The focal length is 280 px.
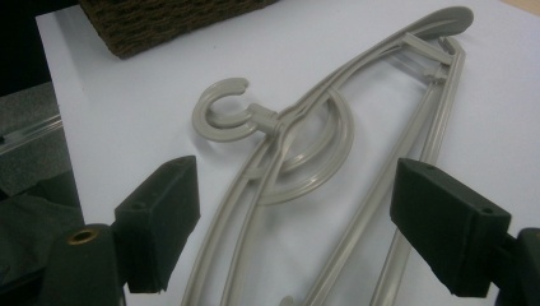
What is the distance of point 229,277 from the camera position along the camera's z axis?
16.9 centimetres

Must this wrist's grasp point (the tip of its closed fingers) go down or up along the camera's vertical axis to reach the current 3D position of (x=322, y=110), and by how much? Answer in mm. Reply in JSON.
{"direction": "up", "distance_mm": 45}

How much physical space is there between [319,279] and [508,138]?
0.634 feet

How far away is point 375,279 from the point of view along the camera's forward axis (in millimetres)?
171

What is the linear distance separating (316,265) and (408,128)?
0.134m

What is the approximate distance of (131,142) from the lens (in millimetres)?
247

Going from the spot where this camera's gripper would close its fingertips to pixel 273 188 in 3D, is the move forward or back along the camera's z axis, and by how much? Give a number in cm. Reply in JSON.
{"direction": "forward", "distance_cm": 8.5}

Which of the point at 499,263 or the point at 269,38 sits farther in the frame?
the point at 269,38

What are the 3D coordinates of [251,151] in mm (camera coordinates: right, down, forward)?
(-15, -1, 233)

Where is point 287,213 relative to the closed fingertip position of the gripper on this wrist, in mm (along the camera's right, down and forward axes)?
(4, 37, 87)

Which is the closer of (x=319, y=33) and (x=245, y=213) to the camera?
(x=245, y=213)

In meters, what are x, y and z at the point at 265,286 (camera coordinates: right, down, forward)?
(-0.002, 0.083, 0.173)

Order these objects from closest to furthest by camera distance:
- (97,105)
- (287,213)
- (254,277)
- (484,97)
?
(254,277)
(287,213)
(484,97)
(97,105)

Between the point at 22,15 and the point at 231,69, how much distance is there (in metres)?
0.915

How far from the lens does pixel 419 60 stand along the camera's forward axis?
0.283 meters

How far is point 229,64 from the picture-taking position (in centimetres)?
30.1

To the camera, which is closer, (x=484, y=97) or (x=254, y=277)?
(x=254, y=277)

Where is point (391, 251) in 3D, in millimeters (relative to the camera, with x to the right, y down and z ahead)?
(77, 63, 175)

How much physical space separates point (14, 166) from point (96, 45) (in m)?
0.955

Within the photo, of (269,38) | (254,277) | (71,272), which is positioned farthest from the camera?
(269,38)

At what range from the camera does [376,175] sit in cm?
21.1

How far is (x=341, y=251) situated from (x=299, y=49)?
0.222 meters

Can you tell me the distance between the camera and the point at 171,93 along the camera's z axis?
28.0 centimetres

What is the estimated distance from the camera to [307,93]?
10.19 inches

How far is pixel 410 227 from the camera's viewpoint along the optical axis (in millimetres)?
89

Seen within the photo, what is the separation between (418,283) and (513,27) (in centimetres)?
31.3

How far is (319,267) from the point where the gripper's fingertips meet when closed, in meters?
0.096
